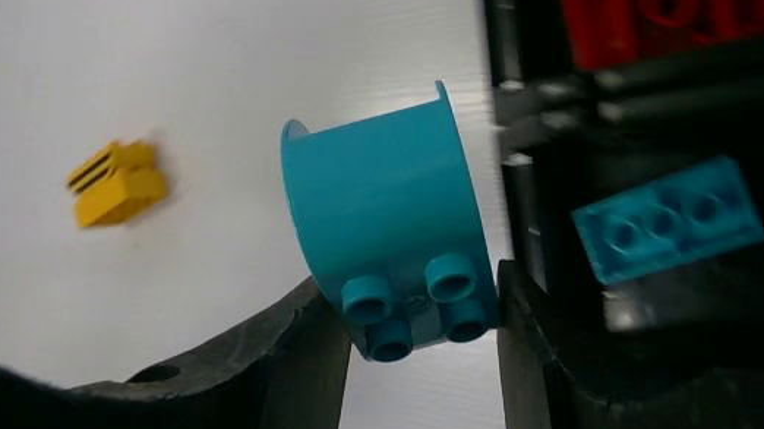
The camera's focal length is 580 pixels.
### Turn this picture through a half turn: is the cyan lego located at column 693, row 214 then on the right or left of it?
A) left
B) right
A

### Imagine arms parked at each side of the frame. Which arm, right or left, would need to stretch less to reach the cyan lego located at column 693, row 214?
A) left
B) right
B

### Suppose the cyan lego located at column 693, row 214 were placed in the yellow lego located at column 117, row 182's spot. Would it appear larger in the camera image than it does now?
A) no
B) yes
A

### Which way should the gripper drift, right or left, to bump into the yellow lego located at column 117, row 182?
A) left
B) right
A

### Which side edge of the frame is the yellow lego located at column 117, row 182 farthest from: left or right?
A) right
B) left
A

